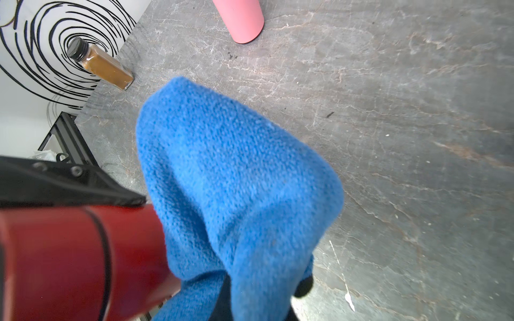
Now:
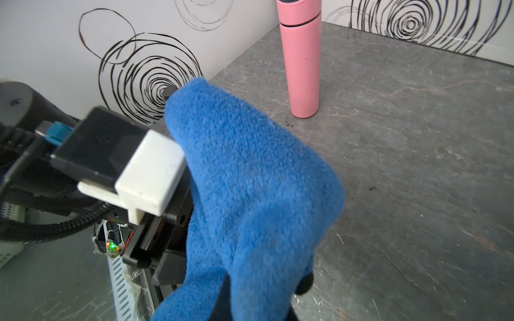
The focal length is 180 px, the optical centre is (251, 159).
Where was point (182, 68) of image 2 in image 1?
[100, 13]
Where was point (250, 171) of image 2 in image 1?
moved
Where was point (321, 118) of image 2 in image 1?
[269, 37]
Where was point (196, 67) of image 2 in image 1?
[117, 7]
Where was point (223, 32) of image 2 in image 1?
out of view
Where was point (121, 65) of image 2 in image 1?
[11, 26]
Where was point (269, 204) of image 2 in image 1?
moved
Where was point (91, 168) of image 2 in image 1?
moved
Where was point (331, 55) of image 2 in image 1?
out of view
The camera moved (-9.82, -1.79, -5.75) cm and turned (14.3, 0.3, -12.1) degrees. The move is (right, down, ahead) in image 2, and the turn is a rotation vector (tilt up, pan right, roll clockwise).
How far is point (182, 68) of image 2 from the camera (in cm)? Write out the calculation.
Same point in image 1: (100, 13)
Lens distortion: small, but non-square pixels can throw off triangulation
Estimated depth: about 61.9 cm
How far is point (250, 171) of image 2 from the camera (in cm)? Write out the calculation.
Same point in image 1: it moved, so can't triangulate
Estimated depth: about 6.2 cm
